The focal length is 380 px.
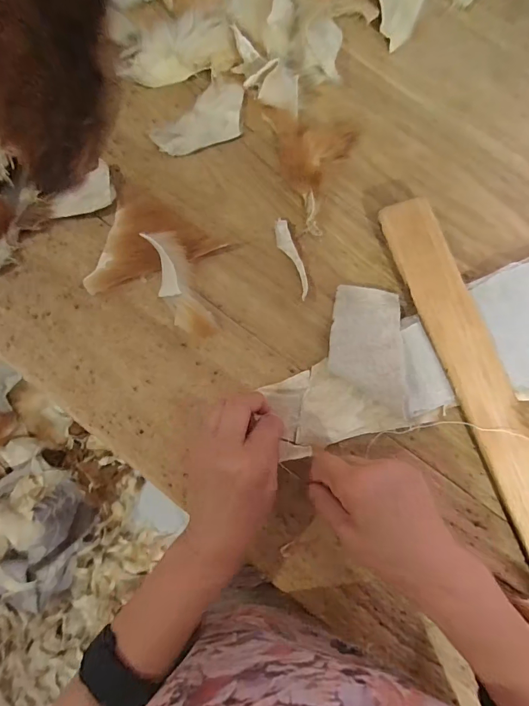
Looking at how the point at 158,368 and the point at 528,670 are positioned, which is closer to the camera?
the point at 528,670

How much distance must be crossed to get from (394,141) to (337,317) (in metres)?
0.206

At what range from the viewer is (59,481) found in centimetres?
102.4

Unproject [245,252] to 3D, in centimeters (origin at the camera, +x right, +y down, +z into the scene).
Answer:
(-1.9, -10.0, 37.6)

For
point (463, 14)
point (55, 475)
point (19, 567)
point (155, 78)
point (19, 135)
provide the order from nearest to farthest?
point (19, 135) → point (155, 78) → point (463, 14) → point (19, 567) → point (55, 475)

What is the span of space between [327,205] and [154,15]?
0.876 feet

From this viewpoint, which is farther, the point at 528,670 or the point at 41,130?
the point at 41,130

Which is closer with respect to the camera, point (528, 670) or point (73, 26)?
point (528, 670)

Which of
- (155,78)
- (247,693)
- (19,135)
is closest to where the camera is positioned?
(247,693)

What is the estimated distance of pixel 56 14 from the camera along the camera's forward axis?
0.350 meters

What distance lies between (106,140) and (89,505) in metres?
1.042

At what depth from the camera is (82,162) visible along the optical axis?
1.179ft

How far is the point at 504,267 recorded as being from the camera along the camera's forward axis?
38.2 centimetres

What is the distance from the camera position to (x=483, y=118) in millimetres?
416

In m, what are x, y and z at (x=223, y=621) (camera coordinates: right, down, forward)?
(-0.031, 0.206, 0.292)

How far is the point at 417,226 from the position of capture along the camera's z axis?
360mm

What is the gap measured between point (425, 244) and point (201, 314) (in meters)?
0.221

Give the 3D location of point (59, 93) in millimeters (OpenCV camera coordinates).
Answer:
(-185, -233, 342)

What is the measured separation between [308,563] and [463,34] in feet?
1.894

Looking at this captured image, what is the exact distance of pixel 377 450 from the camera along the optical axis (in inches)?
13.99

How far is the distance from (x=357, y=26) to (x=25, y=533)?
1.153 metres

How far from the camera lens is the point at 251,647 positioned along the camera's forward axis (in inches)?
9.86

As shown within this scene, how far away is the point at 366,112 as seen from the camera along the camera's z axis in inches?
15.70
